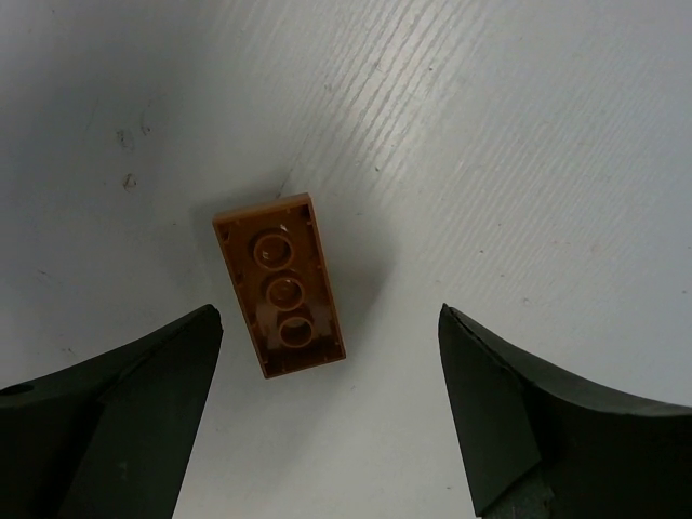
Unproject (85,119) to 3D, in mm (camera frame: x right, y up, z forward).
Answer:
(-89, 50, 143)

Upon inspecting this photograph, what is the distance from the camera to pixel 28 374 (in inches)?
6.98

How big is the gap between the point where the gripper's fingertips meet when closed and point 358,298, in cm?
4.2

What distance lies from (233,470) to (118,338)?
0.309 ft

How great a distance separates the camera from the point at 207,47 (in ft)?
0.462

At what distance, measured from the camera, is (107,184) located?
0.501 feet

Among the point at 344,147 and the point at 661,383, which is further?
the point at 661,383

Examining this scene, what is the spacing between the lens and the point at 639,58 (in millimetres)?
168

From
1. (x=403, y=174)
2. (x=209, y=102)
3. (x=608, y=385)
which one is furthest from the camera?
(x=608, y=385)

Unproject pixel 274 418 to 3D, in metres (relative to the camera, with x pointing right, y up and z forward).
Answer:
(-0.036, -0.076, 0.209)

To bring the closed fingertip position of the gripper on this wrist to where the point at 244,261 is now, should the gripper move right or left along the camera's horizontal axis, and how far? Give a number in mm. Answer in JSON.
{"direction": "left", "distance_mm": 28}

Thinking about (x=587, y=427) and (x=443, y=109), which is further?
(x=443, y=109)

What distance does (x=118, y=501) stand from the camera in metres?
0.084

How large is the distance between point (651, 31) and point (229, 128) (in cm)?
16.7

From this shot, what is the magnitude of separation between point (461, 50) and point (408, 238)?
7.5 cm

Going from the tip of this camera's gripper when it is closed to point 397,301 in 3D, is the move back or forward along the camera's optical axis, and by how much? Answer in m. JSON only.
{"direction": "forward", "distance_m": 0.045}

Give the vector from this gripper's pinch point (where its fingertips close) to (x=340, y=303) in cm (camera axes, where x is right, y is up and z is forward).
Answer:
(0.3, 0.0, 3.9)

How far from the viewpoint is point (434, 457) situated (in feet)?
0.792

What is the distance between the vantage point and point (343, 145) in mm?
162

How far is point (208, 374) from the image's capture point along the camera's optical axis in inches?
5.41

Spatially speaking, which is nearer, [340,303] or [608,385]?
[340,303]

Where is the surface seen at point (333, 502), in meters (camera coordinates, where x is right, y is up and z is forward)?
(-0.007, -0.136, 0.242)

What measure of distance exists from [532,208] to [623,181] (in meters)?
0.044

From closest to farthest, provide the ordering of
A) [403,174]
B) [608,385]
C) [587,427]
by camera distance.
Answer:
[587,427] < [403,174] < [608,385]

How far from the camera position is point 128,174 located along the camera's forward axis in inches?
6.01

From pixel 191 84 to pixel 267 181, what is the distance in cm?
4.2

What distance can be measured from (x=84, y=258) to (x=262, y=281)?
2.90 inches
